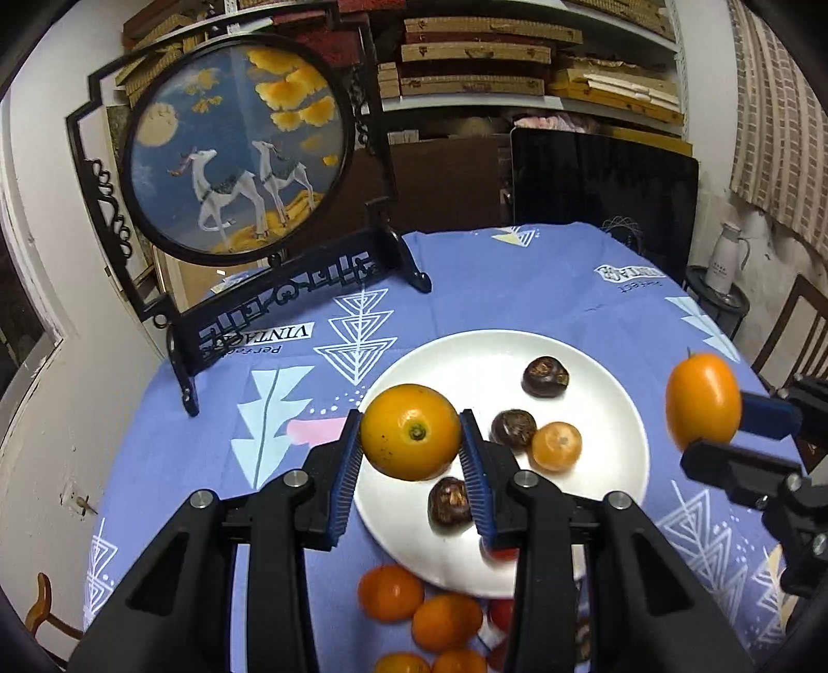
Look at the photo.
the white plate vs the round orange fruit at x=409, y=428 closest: The round orange fruit.
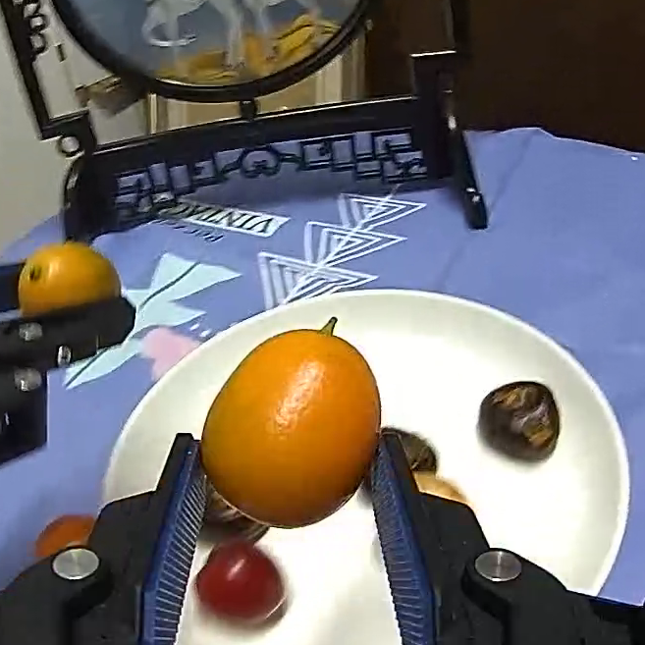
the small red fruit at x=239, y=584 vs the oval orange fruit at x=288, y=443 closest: The oval orange fruit.
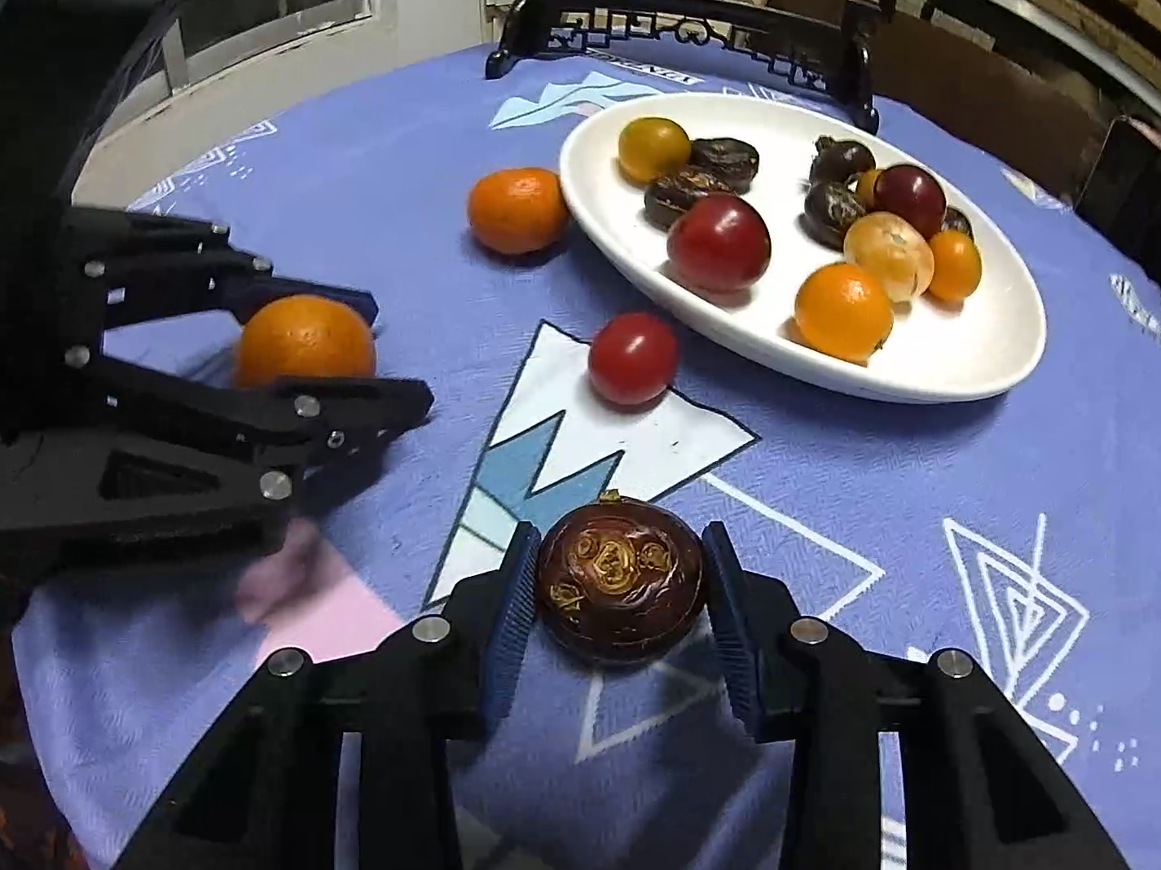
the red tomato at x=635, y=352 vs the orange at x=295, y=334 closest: The orange.
